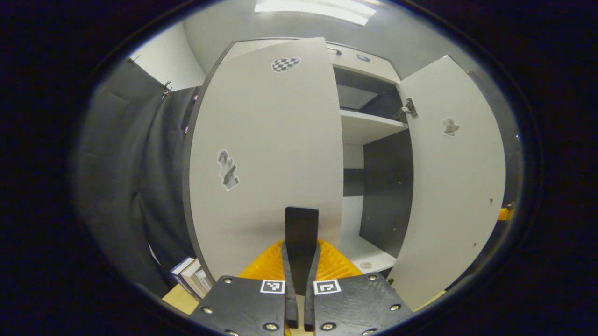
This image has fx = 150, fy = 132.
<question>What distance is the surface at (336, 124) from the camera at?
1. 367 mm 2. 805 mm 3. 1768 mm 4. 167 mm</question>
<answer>4.</answer>
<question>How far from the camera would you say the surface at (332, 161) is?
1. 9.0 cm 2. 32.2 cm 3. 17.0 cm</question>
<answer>3.</answer>
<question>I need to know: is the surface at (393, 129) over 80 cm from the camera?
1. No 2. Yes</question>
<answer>1.</answer>
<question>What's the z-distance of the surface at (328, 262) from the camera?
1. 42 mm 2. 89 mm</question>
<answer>2.</answer>
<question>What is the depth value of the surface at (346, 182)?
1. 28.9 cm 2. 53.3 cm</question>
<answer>2.</answer>
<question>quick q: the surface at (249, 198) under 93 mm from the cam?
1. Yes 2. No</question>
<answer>2.</answer>
